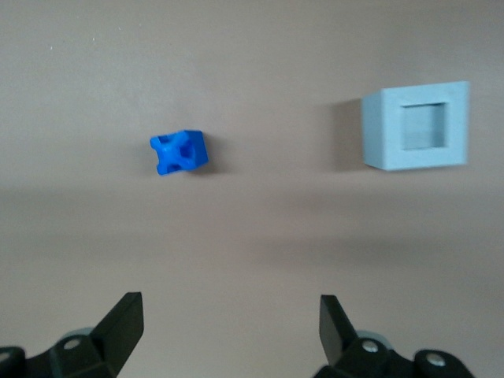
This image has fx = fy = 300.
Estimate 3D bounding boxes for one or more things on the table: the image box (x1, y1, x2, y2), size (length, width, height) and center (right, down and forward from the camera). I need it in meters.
1. light blue box: [361, 81, 469, 171]; [0.097, 0.091, 0.077]; [0.192, -0.075, 0.370] m
2. blue cube: [150, 130, 209, 176]; [0.049, 0.045, 0.087]; [-0.085, -0.048, 0.383] m

